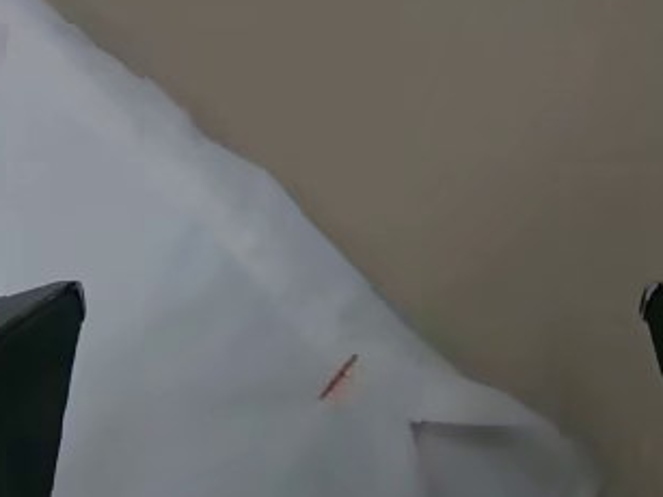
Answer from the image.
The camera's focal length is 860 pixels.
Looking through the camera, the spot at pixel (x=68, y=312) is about ten centimetres away.
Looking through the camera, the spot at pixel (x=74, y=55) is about twenty-one centimetres away.
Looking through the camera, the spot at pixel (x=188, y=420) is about fifteen centimetres away.
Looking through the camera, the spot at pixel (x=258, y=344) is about sixteen centimetres away.
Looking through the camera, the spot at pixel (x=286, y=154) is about twenty centimetres away.
